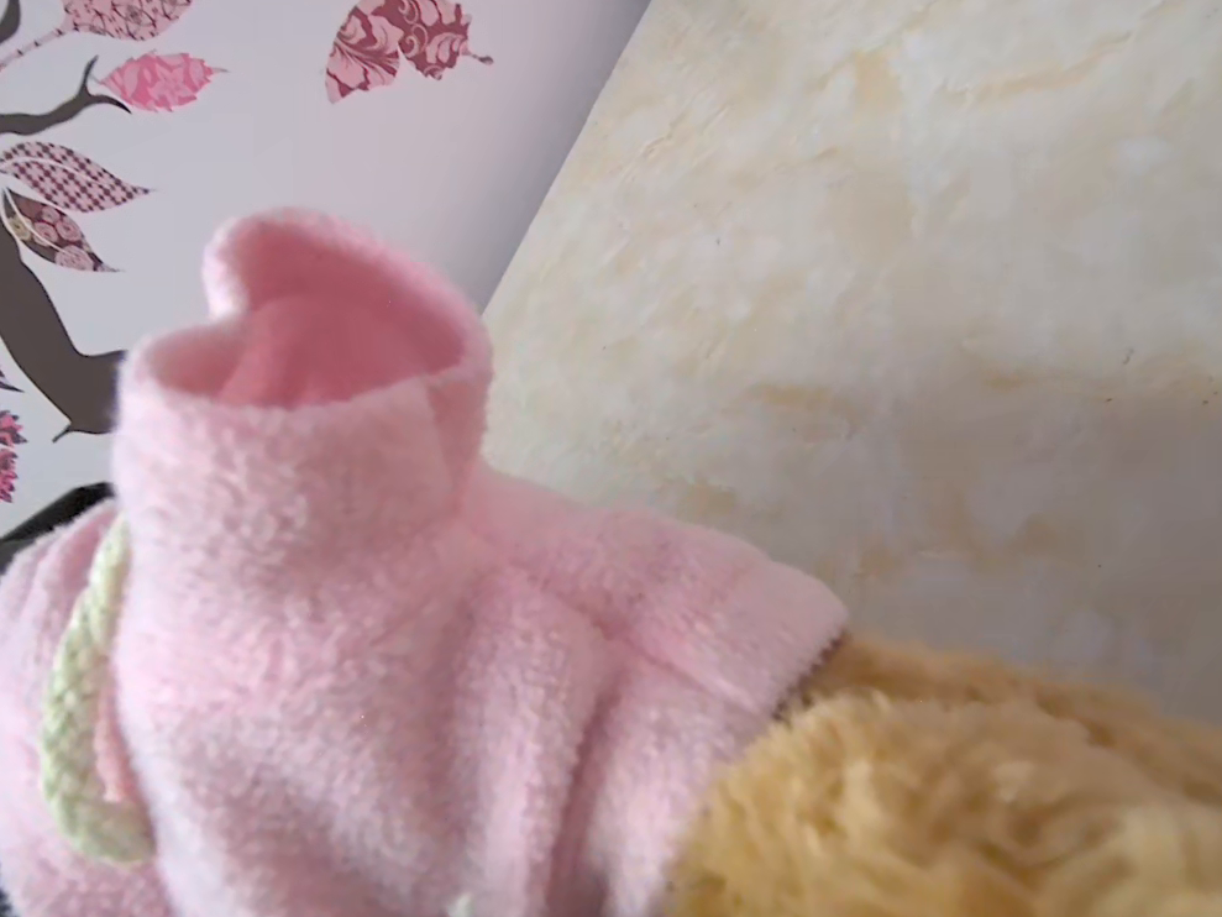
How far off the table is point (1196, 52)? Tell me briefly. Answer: Its height is 0 mm.
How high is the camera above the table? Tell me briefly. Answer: The camera is at 241 mm.
